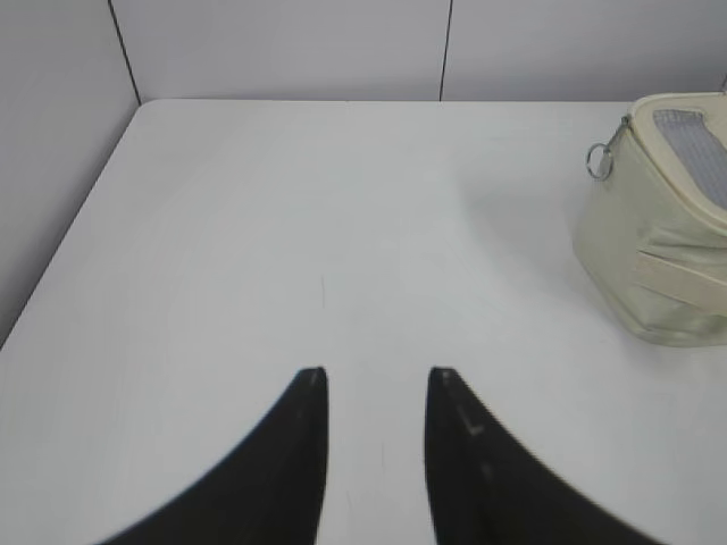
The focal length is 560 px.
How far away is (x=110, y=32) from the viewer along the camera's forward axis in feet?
2.120

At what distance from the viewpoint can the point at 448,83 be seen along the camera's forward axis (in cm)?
73.9

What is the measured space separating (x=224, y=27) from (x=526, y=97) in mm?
402

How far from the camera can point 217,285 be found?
0.486 m

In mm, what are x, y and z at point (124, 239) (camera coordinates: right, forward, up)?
(-225, 529, 14)

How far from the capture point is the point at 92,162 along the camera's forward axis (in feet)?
1.999

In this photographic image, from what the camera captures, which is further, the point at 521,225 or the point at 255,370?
the point at 521,225

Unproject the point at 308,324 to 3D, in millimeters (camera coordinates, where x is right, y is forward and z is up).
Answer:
(-45, 455, -57)

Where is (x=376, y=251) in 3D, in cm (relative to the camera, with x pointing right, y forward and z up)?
(1.2, 51.5, 0.2)

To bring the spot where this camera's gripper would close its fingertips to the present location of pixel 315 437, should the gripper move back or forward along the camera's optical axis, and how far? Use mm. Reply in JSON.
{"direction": "back", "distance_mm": 22}

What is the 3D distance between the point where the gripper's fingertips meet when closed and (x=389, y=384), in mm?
301

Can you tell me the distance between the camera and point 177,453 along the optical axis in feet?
1.240

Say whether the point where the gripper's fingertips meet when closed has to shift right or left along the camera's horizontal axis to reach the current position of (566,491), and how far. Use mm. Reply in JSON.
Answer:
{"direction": "right", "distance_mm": 24}

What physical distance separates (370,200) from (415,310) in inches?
5.87

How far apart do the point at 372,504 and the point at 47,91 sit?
0.464 metres

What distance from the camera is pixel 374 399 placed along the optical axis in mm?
406

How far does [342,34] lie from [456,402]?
65.1 cm

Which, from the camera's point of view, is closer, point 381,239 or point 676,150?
point 676,150

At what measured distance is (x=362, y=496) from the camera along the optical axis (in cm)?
35.7

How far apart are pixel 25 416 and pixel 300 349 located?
198 millimetres

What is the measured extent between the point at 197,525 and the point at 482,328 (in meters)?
0.402

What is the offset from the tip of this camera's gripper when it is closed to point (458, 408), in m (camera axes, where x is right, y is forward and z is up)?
(0.014, -0.023, 0.009)

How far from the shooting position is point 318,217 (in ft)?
1.801

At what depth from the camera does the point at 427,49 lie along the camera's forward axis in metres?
0.701

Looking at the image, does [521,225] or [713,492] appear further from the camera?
[521,225]
